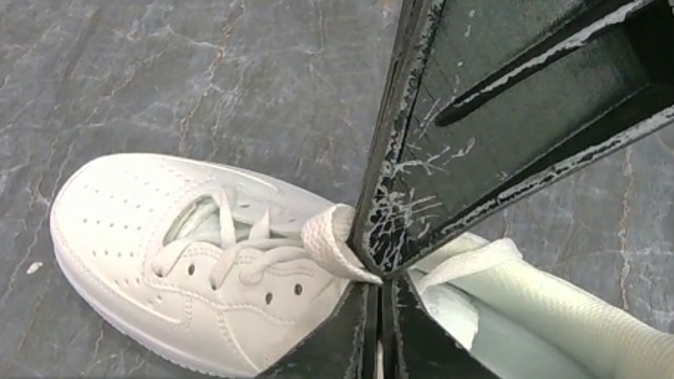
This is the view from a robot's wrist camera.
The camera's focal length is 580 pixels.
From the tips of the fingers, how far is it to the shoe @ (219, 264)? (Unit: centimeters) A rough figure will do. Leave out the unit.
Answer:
9
